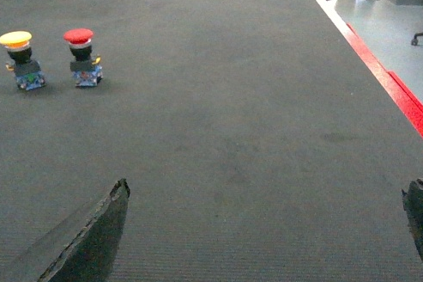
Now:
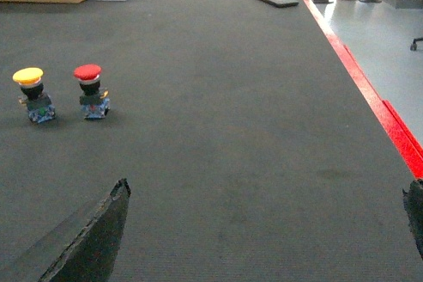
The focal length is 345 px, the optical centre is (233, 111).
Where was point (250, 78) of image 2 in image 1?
[250, 52]
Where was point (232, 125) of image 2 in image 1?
[230, 93]
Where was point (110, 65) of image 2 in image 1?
[104, 39]
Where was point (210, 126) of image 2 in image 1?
[207, 94]
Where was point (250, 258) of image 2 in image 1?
[250, 217]
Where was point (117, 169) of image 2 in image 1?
[107, 133]
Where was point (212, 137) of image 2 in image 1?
[209, 104]
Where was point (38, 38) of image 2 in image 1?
[31, 16]
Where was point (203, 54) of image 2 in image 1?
[201, 31]
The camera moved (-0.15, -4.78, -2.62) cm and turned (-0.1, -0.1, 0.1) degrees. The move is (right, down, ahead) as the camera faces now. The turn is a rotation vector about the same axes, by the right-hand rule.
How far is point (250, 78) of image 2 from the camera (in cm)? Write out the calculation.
Match in image 1: (250, 52)
Lens distortion: small
Without the rotation = (250, 52) rotated by (0.1, 0.1, -0.1) degrees = (251, 51)
Disparity in y = 51 - 78 = -27 px
Pixels from centre = 51 - 111 = -60 px
Depth = (focal length × move down - pixels from centre × move ahead) / disparity = (345 × (-4.78) - (-60) × (-2.62)) / (-27) = (-1649.1 - 157.2) / (-27) = -1806.3 / (-27) = 66.9 cm
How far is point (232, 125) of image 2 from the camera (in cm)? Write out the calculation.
Match in image 1: (230, 93)
Lens distortion: small
Without the rotation = (230, 93) rotated by (0.1, 0.1, -0.1) degrees = (231, 92)
Disparity in y = 92 - 125 = -33 px
Pixels from centre = 92 - 111 = -19 px
Depth = (focal length × move down - pixels from centre × move ahead) / disparity = (345 × (-4.78) - (-19) × (-2.62)) / (-33) = (-1649.1 - 49.78) / (-33) = -1698.88 / (-33) = 51.5 cm
